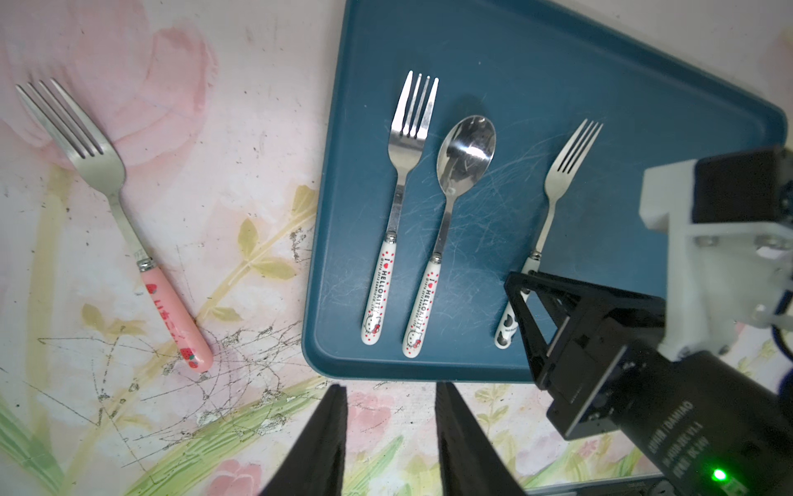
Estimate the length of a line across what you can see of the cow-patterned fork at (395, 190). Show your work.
Physical size: about 17.5 cm
Edge pixels: (361, 335), (422, 76)
Size in pixels = sqrt((422 - 361)^2 + (335 - 76)^2) = 266 px
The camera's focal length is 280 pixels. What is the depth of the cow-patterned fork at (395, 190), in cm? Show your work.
Distance from the camera = focal length * physical size / size in pixels = 280 * 17.5 / 266 = 18.4 cm
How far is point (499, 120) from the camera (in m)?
0.190
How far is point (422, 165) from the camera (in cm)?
19.0
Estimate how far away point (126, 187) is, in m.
0.166
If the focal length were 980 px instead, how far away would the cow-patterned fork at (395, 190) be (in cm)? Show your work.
Distance from the camera = focal length * physical size / size in pixels = 980 * 17.5 / 266 = 64.5 cm
